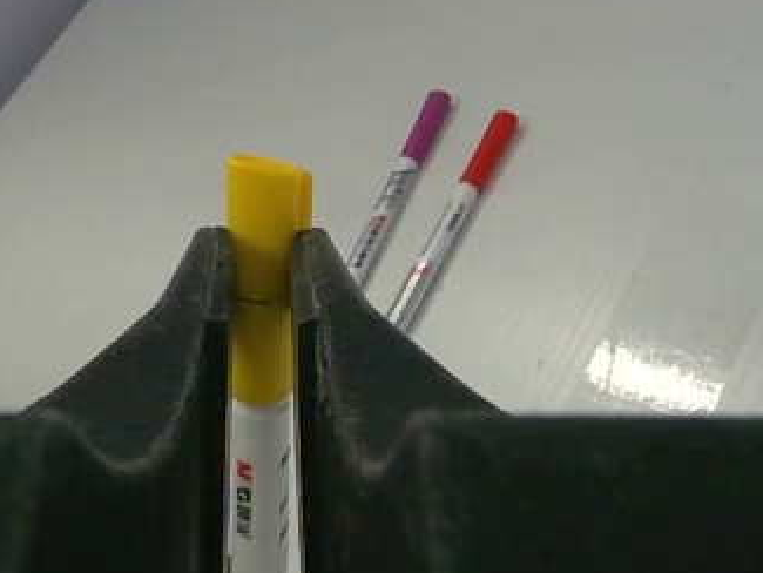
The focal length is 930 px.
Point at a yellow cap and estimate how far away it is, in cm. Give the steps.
Pixel: (268, 191)
Edge pixels: (269, 160), (269, 402)
Size in pixels = 402 − 160 = 242 px
Physical size ≈ 3.6 cm
Distance = focal length × physical size / size in pixels = 930 × 3.6 / 242 = 13.8 cm
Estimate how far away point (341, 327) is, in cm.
10.0
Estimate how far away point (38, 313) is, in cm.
55.7
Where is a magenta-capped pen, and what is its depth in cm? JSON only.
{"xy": [435, 109], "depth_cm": 46.6}
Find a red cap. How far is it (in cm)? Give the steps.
Pixel: (498, 137)
Edge pixels: (473, 186), (510, 113)
Size in pixels = √((510 − 473)² + (186 − 113)²) = 82 px
Physical size ≈ 4.0 cm
Distance = focal length × physical size / size in pixels = 930 × 4.0 / 82 = 45.4 cm
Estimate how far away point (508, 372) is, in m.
0.367
